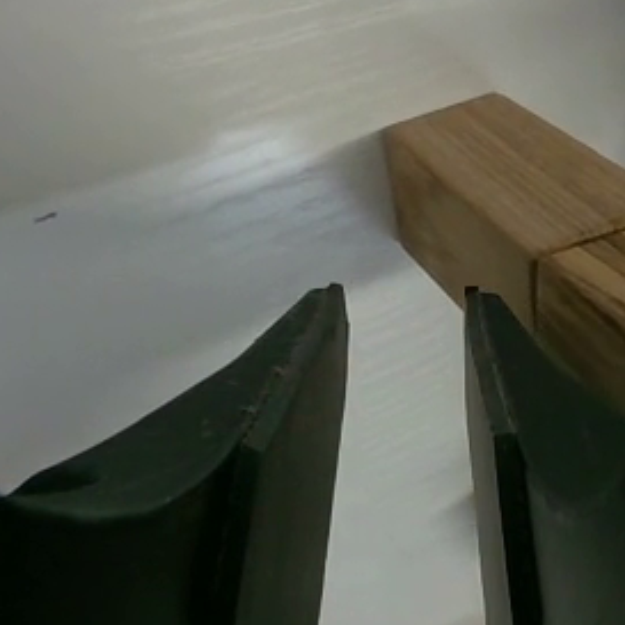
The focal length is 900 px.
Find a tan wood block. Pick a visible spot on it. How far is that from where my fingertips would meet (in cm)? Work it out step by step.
Where the fingertips would meet: pixel (400, 307), depth ≈ 14.9 cm
Tan wood block: pixel (495, 188), depth ≈ 16.2 cm
Forward = object depth − fingertip depth = 16.2 − 14.9 = 1.3 cm
Right of the fingertips ≈ 1.7 cm
Down from the fingertips ≈ -2.0 cm
Total distance = √(forward² + right² + down²) = √(1.3² + 1.7² + (-2.0)²) = 2.9 cm
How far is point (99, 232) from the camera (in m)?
0.170
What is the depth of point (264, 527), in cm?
8.4
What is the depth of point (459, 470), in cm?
24.4
